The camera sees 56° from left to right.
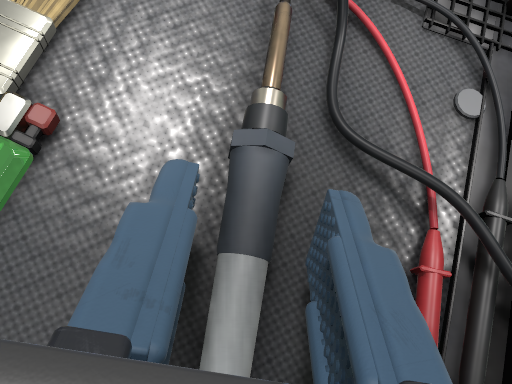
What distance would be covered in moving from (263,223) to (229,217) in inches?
0.45

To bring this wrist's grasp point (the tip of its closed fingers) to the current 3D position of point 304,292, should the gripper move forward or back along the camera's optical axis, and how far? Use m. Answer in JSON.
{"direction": "forward", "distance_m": 0.021}

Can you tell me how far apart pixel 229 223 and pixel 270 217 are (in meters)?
0.014

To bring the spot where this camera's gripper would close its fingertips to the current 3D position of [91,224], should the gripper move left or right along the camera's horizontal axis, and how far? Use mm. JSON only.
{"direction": "left", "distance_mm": 58}

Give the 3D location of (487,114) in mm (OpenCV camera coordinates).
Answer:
(98, -33, 205)

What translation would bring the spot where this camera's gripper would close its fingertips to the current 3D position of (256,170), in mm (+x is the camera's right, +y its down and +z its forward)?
(0, -14, 10)

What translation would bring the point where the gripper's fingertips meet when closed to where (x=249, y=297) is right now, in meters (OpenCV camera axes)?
(-0.002, 0.026, 0.000)

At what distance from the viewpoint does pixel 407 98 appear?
0.660ft

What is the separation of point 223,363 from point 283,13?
0.131 meters

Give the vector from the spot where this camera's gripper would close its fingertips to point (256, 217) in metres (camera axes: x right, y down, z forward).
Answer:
(0.000, 0.001, 0.006)

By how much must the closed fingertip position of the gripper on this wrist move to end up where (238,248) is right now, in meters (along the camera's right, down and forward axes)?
(-0.005, 0.011, 0.003)

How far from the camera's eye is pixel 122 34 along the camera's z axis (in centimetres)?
19.4

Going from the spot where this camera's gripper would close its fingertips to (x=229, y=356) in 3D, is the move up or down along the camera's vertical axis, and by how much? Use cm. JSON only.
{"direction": "down", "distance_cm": 4.3}

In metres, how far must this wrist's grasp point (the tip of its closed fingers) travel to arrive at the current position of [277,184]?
0.018

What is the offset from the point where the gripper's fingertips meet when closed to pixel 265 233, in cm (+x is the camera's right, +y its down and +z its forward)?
(0.3, 0.7, 0.6)

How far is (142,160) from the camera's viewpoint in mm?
180

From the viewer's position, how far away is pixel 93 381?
0.197 feet

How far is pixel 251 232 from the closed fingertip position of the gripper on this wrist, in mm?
8

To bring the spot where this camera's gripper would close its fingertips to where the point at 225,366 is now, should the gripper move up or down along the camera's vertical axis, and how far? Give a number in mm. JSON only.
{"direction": "down", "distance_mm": 46}

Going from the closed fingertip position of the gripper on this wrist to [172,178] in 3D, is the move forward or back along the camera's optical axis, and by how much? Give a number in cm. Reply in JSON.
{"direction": "back", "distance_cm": 2.2}
